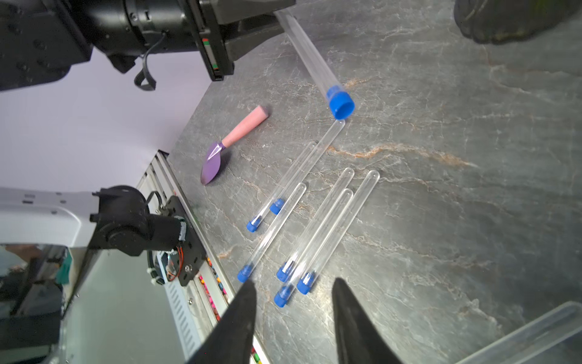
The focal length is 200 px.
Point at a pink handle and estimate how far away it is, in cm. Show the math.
Location: (255, 118)
Edges: (224, 146), (265, 109)
Span in the image = √((265 - 224)² + (146 - 109)²) = 55 px
Actual span ≈ 10.2 cm
Depth = focal length · actual span / span in the image = 200 · 10.2 / 55 = 37.1 cm
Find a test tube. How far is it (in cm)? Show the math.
Location: (279, 220)
Edges: (239, 280), (304, 183)
Span in the image = √((304 - 239)² + (280 - 183)²) = 117 px
Actual span ≈ 16.0 cm
Depth = focal length · actual span / span in the image = 200 · 16.0 / 117 = 27.4 cm
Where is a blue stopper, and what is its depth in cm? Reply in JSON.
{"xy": [243, 276], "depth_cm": 29.4}
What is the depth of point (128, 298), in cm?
46.4
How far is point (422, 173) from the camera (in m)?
0.22
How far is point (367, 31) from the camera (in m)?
0.32
